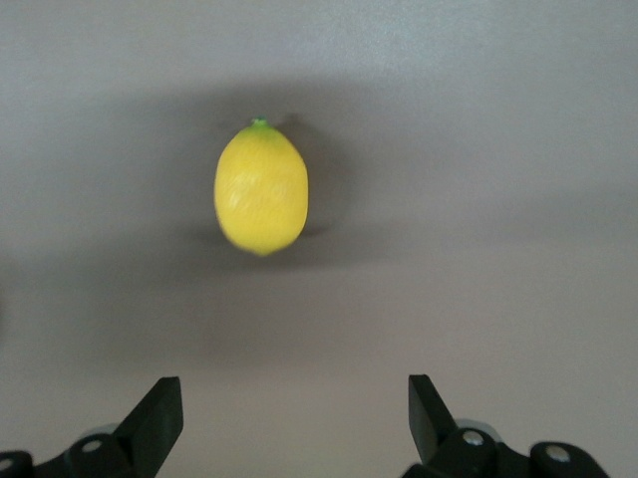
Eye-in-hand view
<question>I'm curious how long the lemon is.</question>
<answer>9.6 cm.</answer>
<question>Grasp planning: width of the lemon?</question>
<answer>Something like 6.3 cm.</answer>
<question>Report the depth value at the lemon.</question>
<answer>Roughly 24.6 cm.</answer>
